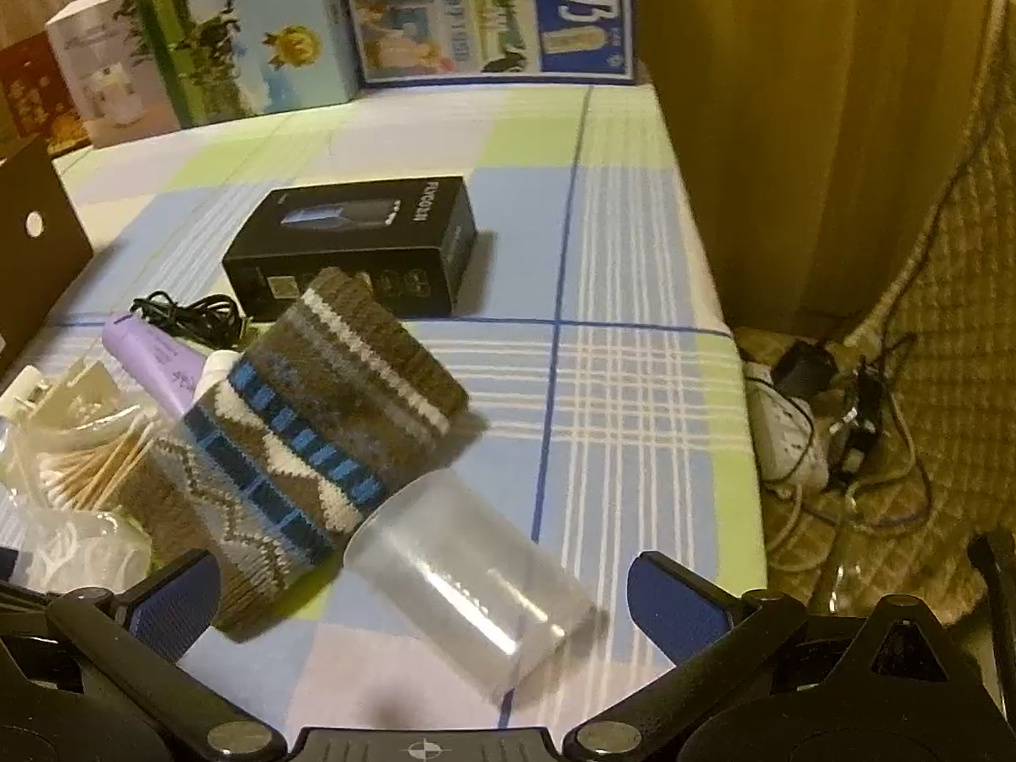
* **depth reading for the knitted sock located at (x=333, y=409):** 25.6 centimeters
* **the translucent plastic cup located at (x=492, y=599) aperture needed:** 4.9 centimeters
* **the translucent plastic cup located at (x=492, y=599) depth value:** 19.8 centimeters
